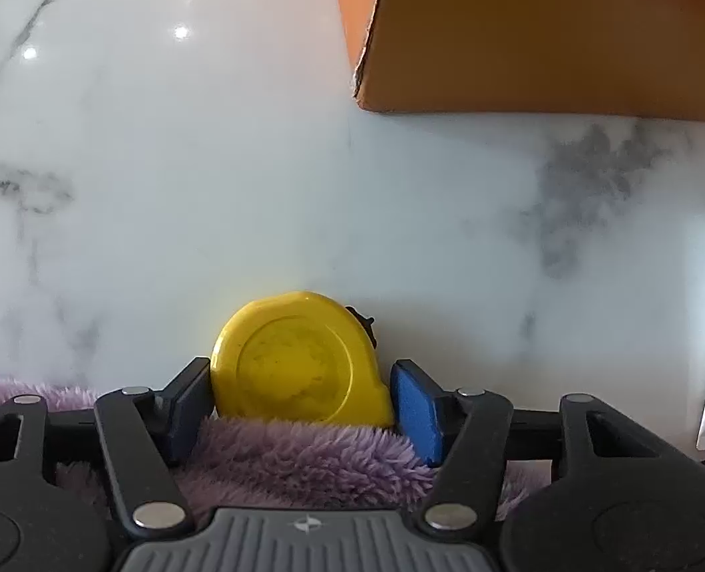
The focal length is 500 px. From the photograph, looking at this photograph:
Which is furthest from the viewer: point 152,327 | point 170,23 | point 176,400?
point 170,23

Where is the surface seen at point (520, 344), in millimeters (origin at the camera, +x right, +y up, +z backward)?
(62, -22, -174)

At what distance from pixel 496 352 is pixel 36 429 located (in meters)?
0.15

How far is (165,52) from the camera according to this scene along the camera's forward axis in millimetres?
180

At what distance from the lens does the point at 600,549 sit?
52 mm

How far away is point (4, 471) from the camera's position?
5.9 cm

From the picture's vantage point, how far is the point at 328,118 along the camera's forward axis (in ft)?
0.60

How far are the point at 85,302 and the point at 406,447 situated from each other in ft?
0.40

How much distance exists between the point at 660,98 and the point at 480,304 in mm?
126

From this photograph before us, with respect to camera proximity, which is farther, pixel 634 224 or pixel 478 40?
pixel 634 224

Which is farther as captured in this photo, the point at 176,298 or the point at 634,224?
the point at 634,224

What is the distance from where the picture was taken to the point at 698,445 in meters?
0.18

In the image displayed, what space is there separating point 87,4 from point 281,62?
104 millimetres

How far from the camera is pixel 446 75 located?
0.16 metres

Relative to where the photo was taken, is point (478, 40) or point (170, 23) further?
point (170, 23)

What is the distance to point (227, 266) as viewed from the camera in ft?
0.55

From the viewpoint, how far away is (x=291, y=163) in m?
0.18

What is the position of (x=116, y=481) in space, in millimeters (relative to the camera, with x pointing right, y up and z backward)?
(-35, -31, -66)

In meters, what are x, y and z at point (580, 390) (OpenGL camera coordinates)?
(0.088, -0.041, -0.174)

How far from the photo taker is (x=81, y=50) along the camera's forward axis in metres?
0.18

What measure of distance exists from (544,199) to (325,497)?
0.455 ft

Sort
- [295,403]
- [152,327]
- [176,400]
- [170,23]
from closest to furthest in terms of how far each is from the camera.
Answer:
[176,400], [295,403], [152,327], [170,23]

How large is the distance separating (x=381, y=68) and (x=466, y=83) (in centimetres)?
3.4
